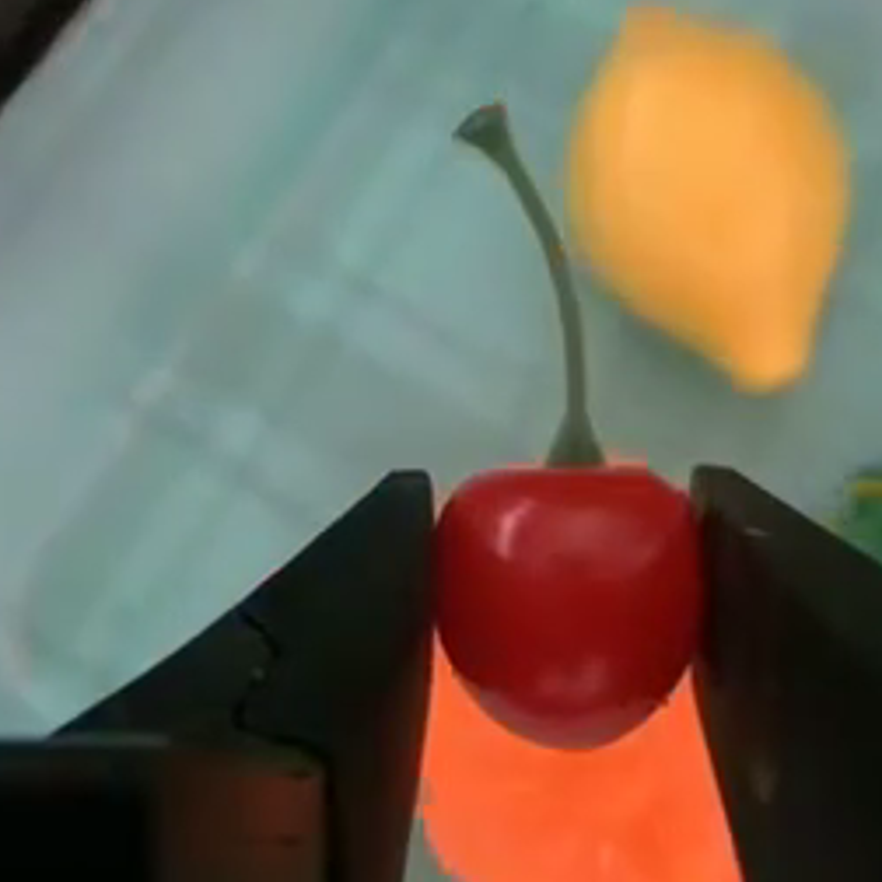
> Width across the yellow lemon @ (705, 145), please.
1.7 in
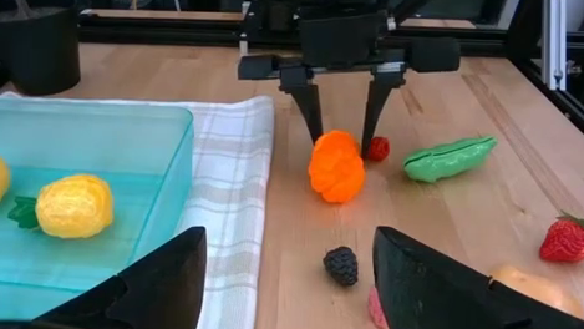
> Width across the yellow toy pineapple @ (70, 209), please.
1.6 in
